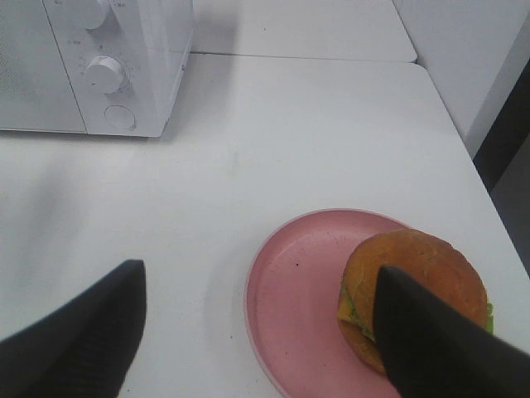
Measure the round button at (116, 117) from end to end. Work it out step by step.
True size ~ 3.5 cm
Edges: (105, 117), (134, 117)
Size in the image = 134 - 105 = 29 px
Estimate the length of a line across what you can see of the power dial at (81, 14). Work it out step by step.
True size ~ 3.8 cm
Edges: (66, 14), (107, 14)
Size in the image = 107 - 66 = 41 px
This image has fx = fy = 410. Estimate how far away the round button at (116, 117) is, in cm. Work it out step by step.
Distance from the camera = focal length * true size / size in the image = 410 * 3.5 / 29 = 49.5 cm
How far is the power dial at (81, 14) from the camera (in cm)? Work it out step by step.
Distance from the camera = focal length * true size / size in the image = 410 * 3.8 / 41 = 38.0 cm
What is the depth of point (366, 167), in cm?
51.2
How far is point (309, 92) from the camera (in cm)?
62.5
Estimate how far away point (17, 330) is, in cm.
35.9
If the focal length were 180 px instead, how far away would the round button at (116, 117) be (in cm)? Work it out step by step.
Distance from the camera = focal length * true size / size in the image = 180 * 3.5 / 29 = 21.7 cm
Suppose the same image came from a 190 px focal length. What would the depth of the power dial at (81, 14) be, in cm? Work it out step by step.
Distance from the camera = focal length * true size / size in the image = 190 * 3.8 / 41 = 17.6 cm
